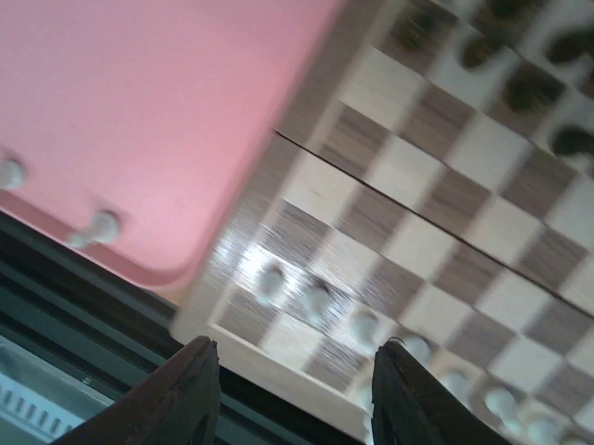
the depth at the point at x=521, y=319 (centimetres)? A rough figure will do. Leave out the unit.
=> 21
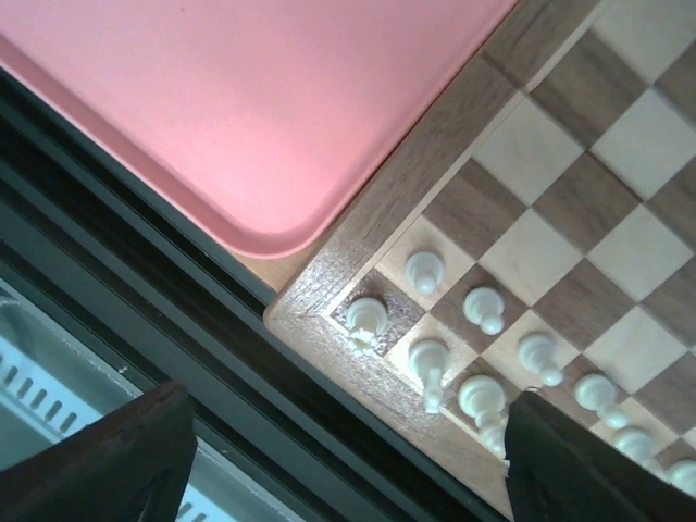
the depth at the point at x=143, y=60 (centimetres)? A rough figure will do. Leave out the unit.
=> 19
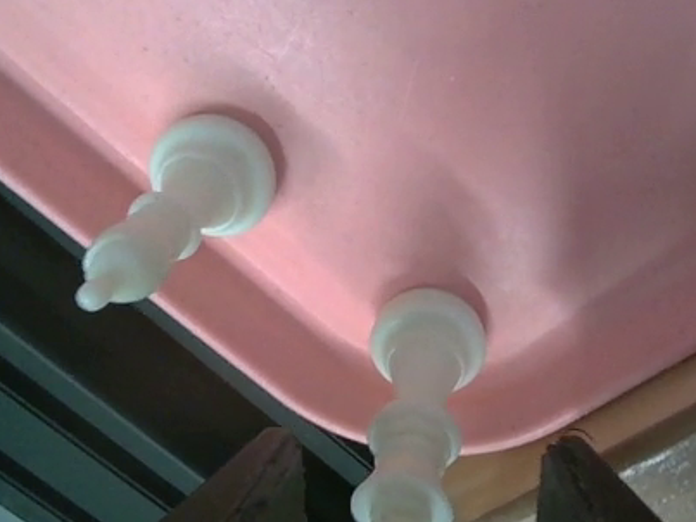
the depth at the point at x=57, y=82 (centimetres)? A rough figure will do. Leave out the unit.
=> 11
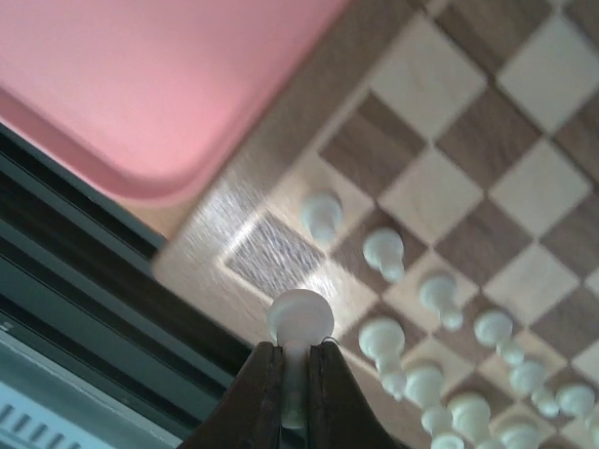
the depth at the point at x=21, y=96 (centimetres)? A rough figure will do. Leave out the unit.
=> 16
